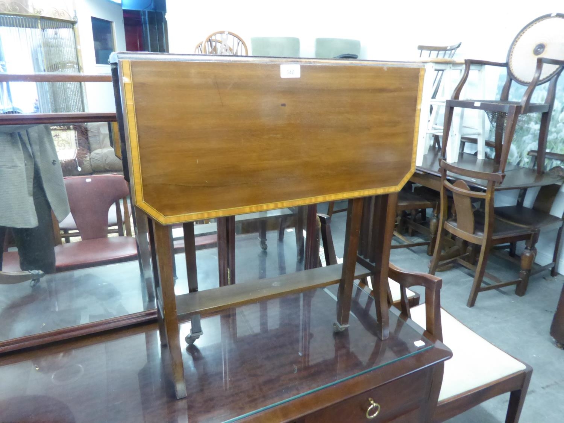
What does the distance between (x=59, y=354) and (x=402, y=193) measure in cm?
248

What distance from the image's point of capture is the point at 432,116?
3031mm

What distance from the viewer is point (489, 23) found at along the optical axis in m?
2.86

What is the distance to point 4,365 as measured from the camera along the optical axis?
0.99 m

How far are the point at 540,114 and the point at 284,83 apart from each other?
2.48 m

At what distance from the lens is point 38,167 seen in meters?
1.00

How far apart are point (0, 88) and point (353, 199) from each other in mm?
1047

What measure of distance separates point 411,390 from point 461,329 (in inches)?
20.6

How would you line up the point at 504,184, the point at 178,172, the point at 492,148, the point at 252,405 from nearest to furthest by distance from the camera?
the point at 178,172, the point at 252,405, the point at 504,184, the point at 492,148

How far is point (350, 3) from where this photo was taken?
4.42 metres

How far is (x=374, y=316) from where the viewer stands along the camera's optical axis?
1257 mm

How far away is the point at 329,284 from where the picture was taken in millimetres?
1163

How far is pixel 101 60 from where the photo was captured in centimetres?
545

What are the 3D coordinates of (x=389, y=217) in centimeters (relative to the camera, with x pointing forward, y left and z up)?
(106, -29, -2)

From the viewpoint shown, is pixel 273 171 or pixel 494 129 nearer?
pixel 273 171

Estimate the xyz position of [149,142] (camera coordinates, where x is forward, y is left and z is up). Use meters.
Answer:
(0.70, 0.24, 0.12)

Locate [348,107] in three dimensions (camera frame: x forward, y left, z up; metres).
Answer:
(0.87, -0.15, 0.23)

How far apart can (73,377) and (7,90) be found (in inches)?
32.9

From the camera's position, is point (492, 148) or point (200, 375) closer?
point (200, 375)

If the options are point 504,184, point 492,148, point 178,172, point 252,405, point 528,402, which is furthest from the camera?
point 492,148

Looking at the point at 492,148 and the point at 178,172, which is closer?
the point at 178,172

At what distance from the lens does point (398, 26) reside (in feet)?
12.6

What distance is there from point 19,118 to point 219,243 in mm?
705
